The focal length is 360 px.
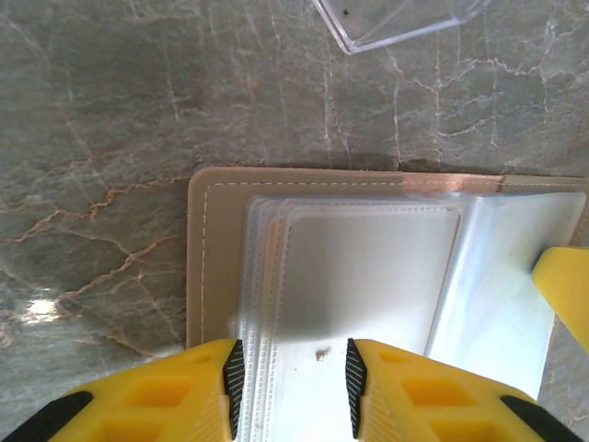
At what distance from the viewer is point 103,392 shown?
64 mm

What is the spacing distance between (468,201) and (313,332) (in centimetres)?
6.4

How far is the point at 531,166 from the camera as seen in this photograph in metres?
0.128

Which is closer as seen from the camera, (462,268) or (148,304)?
(148,304)

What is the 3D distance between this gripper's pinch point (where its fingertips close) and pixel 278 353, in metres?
0.009

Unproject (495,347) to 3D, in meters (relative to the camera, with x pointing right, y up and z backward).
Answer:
(0.086, -0.052, -0.149)

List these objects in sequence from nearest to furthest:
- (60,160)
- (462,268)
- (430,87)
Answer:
(60,160), (430,87), (462,268)

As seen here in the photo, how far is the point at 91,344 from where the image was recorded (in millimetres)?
90

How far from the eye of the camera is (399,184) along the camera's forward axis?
10.5cm

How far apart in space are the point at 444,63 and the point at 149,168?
8.4cm

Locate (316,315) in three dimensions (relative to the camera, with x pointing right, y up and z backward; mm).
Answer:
(7, -26, -101)

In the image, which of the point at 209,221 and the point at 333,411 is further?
the point at 333,411

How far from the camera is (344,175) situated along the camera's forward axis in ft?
0.323

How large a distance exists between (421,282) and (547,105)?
0.242 feet

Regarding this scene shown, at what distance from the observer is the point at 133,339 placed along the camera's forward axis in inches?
3.69

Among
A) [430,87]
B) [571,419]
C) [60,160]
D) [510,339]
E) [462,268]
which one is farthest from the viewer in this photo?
[571,419]

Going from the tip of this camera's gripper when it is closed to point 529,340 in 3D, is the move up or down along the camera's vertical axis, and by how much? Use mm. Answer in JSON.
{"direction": "down", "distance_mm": 18}

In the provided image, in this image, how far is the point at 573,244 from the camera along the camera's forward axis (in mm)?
154

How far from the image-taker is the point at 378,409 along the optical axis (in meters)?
0.063

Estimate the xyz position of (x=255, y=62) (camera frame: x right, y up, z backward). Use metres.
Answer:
(-0.008, 0.036, -0.082)

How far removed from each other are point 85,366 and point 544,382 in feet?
0.704

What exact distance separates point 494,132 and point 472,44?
29mm

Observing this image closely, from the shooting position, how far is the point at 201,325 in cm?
9.7

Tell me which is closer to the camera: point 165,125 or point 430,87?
point 165,125

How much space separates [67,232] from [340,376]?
0.086 meters

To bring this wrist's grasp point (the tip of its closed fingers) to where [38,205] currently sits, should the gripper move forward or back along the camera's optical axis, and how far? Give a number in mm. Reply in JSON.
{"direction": "back", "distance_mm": 18}

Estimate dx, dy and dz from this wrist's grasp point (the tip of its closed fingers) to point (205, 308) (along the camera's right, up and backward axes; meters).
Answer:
(-0.023, 0.012, -0.002)
